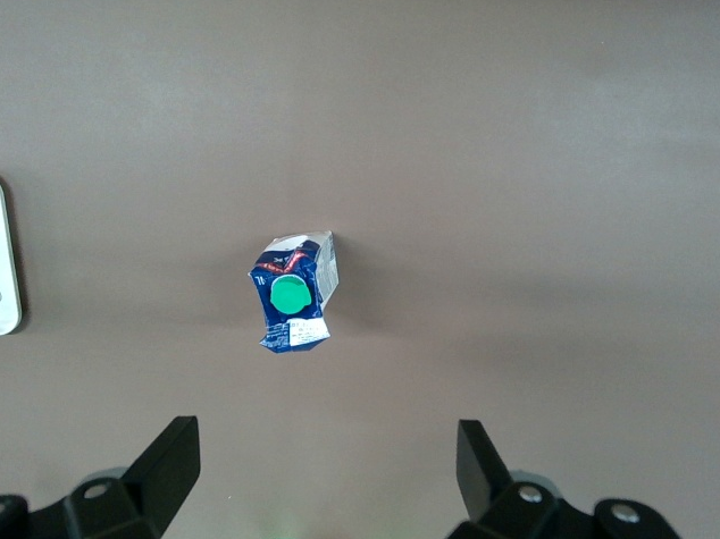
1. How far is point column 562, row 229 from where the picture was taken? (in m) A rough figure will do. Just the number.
0.55
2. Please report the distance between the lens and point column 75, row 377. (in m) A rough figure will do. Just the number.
0.61
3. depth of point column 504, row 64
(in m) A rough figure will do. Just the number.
0.51
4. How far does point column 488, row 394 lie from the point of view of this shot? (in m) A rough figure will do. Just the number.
0.60
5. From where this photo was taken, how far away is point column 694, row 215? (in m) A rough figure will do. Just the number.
0.55
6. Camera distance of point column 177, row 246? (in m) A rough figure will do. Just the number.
0.56
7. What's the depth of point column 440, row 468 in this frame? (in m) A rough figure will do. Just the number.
0.63
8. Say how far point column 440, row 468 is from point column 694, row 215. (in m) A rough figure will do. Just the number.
0.48
